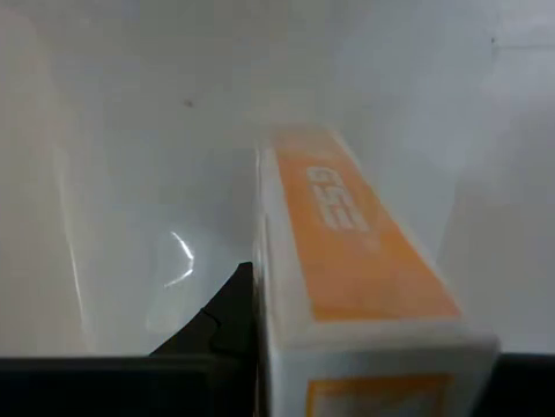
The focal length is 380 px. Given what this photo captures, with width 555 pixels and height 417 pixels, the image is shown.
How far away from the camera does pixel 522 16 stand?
0.115 metres

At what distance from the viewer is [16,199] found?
0.331ft

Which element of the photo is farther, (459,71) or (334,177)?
(459,71)

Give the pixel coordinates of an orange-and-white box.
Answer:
[355,272]

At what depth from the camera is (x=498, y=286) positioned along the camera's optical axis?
5.57 inches

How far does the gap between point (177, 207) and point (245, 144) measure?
0.028m

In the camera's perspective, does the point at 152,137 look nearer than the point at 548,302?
Yes

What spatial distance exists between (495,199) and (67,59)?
0.448 feet

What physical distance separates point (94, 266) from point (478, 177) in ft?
0.417

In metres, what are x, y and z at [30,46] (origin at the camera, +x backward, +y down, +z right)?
(-0.088, -0.040, -0.061)

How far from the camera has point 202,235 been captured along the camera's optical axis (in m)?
0.115

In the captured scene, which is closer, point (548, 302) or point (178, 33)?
point (178, 33)

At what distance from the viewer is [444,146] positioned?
121 millimetres

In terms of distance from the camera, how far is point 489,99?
0.392ft

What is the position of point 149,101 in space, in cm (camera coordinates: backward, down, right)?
(-9.8, -2.8, -3.4)

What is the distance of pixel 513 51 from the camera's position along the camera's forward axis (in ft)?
0.384

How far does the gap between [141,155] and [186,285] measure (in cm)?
4.5

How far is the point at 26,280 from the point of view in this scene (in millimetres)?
111
